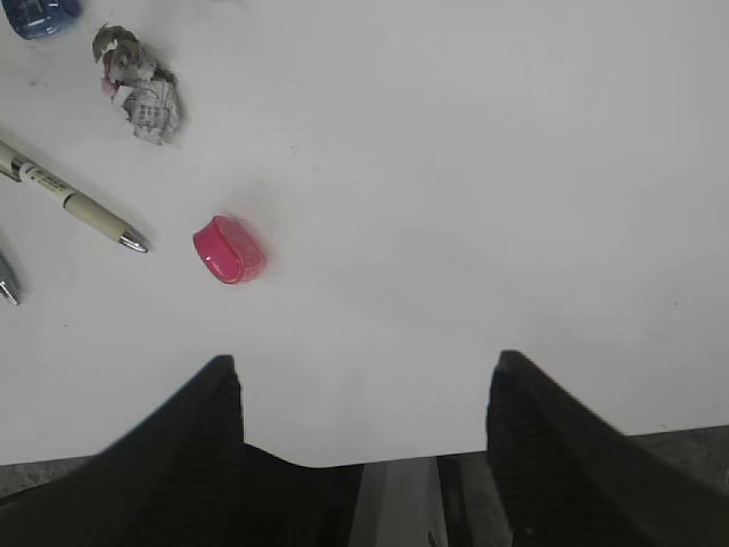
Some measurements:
The photo places point (453, 197) at a depth of 12.4 inches.
Along the camera's viewing axis, point (51, 331) is 14.0 inches out.
Of point (320, 230) and point (652, 512), the one nearer the lens is point (652, 512).
Point (498, 147) appears at a camera distance of 12.1 inches.
Measured from the camera, point (292, 193) is 12.8 inches away.
Measured point to point, point (652, 512) and point (51, 331) are 14.6 inches apart.
